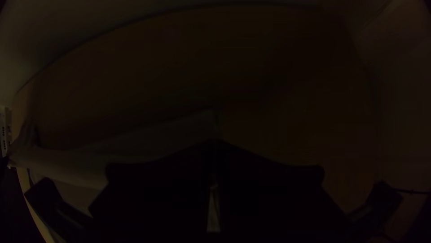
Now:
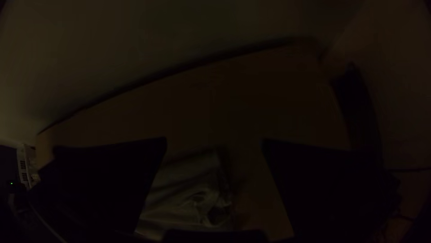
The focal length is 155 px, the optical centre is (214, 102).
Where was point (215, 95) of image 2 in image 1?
[224, 49]
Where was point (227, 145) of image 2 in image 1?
[235, 128]
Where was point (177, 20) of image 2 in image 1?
out of view
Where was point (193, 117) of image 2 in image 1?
[185, 77]
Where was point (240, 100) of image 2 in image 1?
[261, 62]
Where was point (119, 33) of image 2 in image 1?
out of view
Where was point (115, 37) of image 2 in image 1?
out of view
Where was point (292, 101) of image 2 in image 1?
[327, 79]
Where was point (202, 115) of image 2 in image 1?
[200, 76]
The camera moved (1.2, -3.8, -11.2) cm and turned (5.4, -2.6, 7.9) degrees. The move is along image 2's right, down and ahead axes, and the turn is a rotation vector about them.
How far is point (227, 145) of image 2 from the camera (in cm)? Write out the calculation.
In image 1: (235, 128)
Lens distortion: small
With the camera's turn undone = (235, 128) rotated by (-5.4, 2.6, -7.9) degrees = (247, 140)
Disparity in x = 247 − 227 = 20 px
Pixels from centre = 247 − 214 = 33 px
Depth = (focal length × move right − pixels from centre × move ahead) / disparity = (155 × 1.2 − 33 × (-11.2)) / 20 = (186 − (-369.6)) / 20 = 555.6 / 20 = 27.8 cm
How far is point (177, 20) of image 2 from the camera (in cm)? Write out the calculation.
In image 1: out of view, so can't triangulate
Depth ≈ 23.7 cm
